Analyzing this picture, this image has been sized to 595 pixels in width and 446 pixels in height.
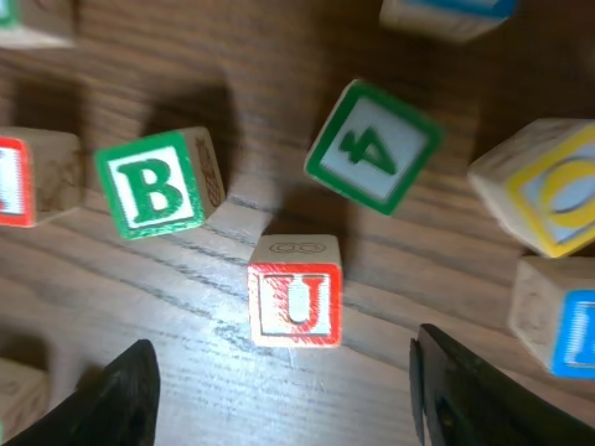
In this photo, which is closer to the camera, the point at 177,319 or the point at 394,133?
the point at 394,133

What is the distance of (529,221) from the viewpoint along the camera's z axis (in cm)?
12.0

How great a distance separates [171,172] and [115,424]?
7.2cm

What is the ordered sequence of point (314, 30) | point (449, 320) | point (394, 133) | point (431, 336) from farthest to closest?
point (449, 320)
point (314, 30)
point (394, 133)
point (431, 336)

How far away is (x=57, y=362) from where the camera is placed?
17.8 cm

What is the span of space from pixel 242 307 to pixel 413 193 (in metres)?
0.081

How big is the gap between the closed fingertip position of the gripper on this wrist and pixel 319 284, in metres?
0.039

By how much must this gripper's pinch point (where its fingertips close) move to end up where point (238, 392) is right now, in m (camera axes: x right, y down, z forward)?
(-0.021, 0.040, 0.082)

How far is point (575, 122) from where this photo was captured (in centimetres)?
11.8

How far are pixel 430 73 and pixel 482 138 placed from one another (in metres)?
0.029

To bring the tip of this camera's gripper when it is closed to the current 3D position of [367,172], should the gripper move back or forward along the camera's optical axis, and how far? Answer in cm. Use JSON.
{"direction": "forward", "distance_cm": 2.4}

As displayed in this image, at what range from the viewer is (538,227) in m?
0.120

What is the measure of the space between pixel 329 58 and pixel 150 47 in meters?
0.064

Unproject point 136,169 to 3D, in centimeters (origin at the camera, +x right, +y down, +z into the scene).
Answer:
(-5.0, -1.7, 12.2)

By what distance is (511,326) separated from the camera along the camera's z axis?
159mm

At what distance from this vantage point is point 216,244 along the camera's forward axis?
0.521 feet

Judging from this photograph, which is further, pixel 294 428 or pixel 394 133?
pixel 294 428

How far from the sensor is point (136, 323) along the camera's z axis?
0.170 m

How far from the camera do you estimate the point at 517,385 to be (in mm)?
67

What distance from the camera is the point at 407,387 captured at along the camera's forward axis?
0.561 ft

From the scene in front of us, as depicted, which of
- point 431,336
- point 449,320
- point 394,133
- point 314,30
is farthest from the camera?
point 449,320

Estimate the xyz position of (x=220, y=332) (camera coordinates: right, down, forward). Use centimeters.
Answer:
(-3.3, 4.6, 16.9)

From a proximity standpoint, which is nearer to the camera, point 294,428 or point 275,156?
point 275,156

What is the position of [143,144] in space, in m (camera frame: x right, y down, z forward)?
(-0.047, -0.024, 0.120)

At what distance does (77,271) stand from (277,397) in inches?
4.00

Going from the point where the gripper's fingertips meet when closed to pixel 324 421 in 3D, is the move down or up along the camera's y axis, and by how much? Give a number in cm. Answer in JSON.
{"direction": "down", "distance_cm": 5.3}
